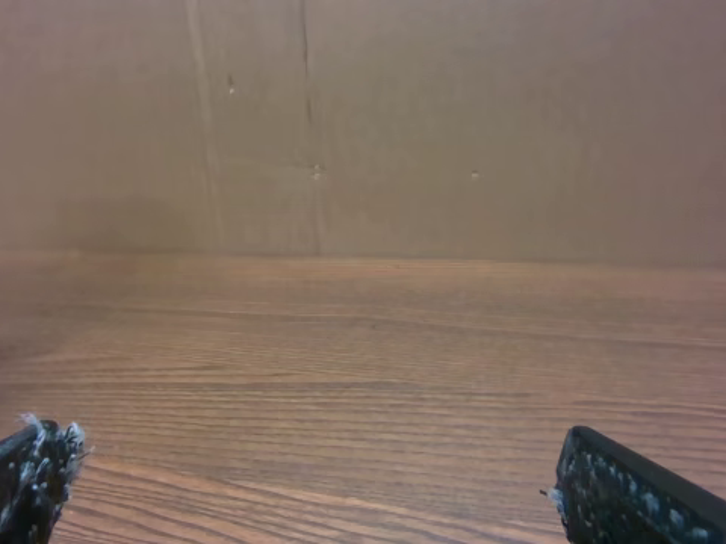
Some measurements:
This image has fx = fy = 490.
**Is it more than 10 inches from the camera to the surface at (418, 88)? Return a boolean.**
true

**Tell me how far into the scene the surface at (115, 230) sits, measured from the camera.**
27.8 inches

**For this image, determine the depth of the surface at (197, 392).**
16.1 inches

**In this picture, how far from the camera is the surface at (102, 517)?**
11.7 inches

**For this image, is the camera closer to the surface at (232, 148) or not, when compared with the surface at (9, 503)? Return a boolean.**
false

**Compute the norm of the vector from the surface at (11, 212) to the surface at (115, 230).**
7.3 inches

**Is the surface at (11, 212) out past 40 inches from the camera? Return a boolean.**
false

